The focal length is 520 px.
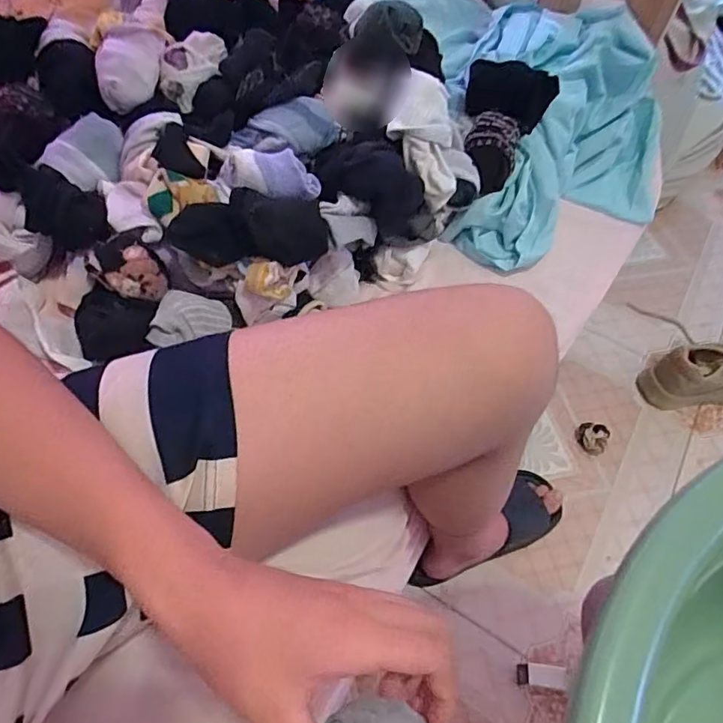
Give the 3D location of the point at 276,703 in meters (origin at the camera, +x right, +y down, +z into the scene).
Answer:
(-0.039, 0.156, 0.238)

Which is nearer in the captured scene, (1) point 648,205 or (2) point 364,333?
(2) point 364,333

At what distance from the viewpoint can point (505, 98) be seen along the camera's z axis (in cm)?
60.1

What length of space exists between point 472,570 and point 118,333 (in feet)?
1.995

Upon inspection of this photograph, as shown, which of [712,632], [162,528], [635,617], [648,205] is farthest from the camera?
[648,205]

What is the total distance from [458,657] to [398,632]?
1.856ft

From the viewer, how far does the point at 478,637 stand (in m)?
0.742

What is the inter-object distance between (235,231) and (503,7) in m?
0.498

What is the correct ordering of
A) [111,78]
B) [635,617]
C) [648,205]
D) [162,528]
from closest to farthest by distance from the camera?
[635,617], [162,528], [111,78], [648,205]

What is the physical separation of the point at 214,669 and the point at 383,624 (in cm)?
8.2

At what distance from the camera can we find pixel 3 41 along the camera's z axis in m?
0.619

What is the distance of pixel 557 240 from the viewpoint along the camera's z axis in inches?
26.36

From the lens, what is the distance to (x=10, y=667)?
0.302 meters

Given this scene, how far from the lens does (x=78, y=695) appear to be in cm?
37.1

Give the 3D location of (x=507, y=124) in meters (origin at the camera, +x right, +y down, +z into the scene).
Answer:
(0.161, -0.260, 0.574)

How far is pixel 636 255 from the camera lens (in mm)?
1158

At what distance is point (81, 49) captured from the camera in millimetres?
617

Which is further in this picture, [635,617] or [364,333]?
[364,333]

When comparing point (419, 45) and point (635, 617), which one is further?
point (419, 45)

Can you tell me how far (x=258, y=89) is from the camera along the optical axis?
57.3cm

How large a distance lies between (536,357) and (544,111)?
0.413m

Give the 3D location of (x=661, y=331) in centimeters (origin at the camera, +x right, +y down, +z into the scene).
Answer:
(60.5, -6.0, 105.4)

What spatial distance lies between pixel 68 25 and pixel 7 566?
2.080ft
